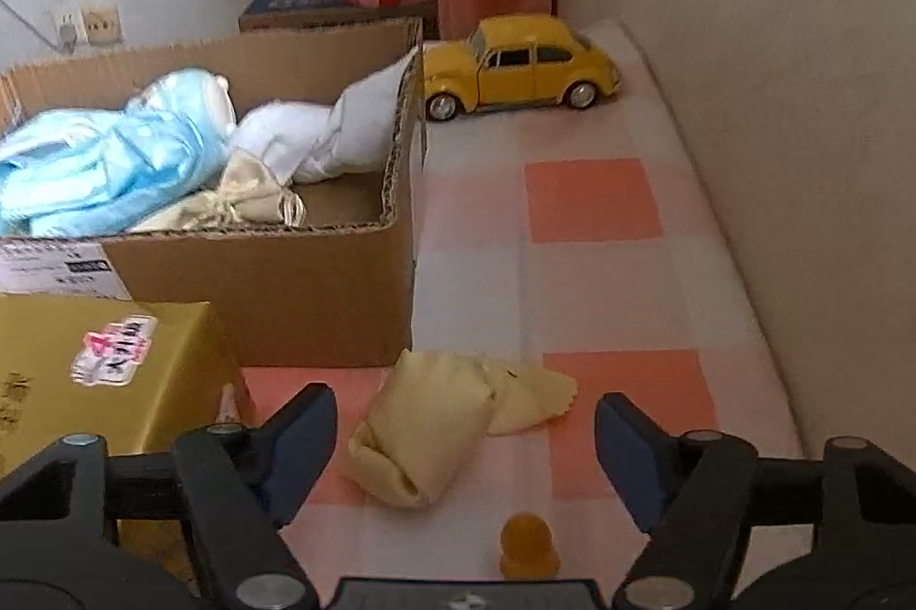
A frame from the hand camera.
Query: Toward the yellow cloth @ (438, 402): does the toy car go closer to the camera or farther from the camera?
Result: Closer
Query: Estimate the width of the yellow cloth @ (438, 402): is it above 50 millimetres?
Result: No
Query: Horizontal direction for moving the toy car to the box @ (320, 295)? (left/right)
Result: Left
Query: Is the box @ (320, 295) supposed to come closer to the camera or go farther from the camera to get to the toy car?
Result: Farther
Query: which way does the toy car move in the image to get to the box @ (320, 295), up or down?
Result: Down
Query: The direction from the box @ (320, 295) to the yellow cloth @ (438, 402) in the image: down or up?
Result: Down
